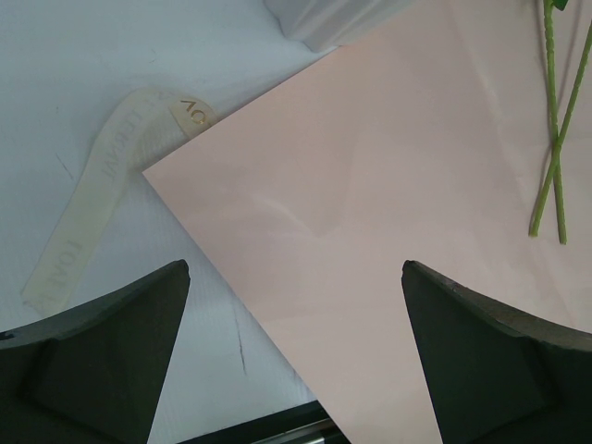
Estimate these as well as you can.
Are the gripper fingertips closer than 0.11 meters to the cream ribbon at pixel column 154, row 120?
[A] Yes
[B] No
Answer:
B
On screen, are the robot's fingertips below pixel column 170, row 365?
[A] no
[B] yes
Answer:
A
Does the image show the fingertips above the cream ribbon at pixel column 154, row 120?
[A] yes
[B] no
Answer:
B
